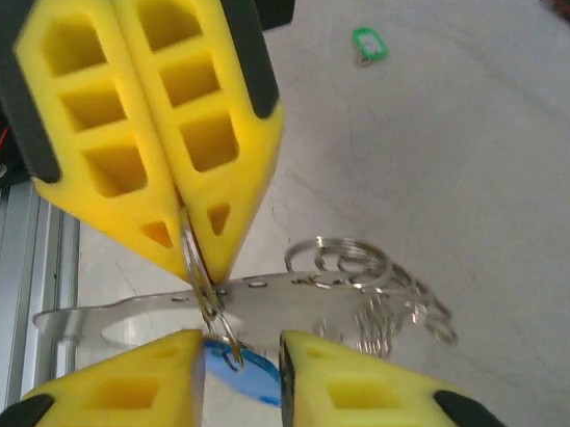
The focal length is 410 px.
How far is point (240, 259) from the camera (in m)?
0.28
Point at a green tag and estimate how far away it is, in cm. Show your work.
Pixel: (368, 43)
Opposite edges: (356, 47), (381, 40)
Size in pixels = sqrt((381 - 356)^2 + (47 - 40)^2) = 26 px
Actual size ≈ 2.4 cm
Distance = focal length * actual size / size in pixels = 410 * 2.4 / 26 = 37.8 cm
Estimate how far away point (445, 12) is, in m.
0.38
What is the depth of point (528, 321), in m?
0.23
